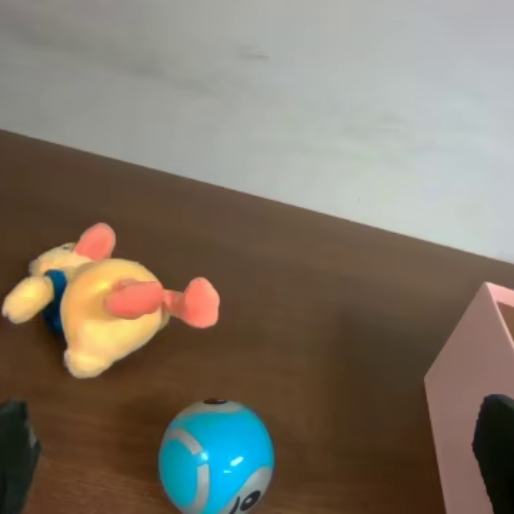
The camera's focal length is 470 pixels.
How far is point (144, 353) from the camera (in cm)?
32.9
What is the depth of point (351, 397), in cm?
34.6
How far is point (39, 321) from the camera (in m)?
0.329
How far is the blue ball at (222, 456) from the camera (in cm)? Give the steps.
Actual size ≈ 5.6 cm
Edges: (159, 456), (273, 456)
Size in the image = 273 - 159 = 114 px
Distance from the camera = focal length × actual size / size in the image = 470 × 5.6 / 114 = 23.1 cm
